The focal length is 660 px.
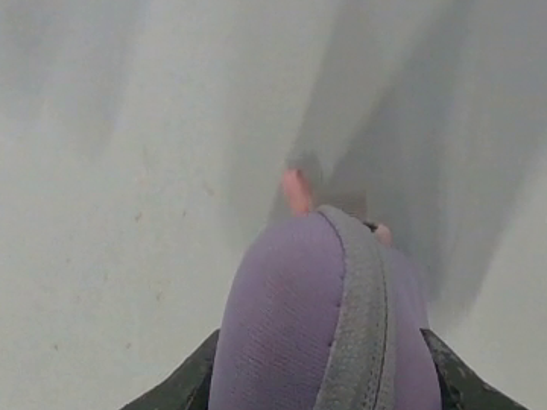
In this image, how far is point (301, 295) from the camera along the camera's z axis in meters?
0.09

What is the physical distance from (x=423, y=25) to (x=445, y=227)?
95 millimetres

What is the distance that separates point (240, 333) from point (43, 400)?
0.850 ft

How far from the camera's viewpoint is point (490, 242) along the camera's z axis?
0.923 feet

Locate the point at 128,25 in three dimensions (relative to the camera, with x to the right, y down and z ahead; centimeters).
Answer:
(-7.2, -8.9, 34.5)

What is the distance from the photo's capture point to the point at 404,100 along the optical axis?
30.3cm

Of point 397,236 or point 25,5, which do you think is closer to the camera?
point 397,236

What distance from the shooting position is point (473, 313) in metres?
0.28

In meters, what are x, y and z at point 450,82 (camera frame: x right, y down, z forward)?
(0.081, -0.055, 0.299)

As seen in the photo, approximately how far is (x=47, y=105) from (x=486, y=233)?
0.744ft

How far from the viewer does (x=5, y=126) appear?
352 millimetres

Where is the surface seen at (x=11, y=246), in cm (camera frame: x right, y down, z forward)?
(-13.1, 2.2, 33.9)

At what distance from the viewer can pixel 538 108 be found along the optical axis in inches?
11.28

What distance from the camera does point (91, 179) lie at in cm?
33.4

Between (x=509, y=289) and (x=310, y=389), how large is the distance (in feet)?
0.70

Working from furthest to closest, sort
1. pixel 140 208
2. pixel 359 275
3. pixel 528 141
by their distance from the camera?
pixel 140 208, pixel 528 141, pixel 359 275

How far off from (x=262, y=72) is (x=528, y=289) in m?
0.16

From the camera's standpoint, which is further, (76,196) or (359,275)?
(76,196)

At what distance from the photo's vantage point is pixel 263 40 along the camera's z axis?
1.068ft

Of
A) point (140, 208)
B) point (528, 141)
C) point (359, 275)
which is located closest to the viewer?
point (359, 275)

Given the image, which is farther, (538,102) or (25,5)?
(25,5)

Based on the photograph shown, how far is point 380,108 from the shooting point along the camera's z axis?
30.5cm

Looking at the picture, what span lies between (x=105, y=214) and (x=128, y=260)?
26 mm
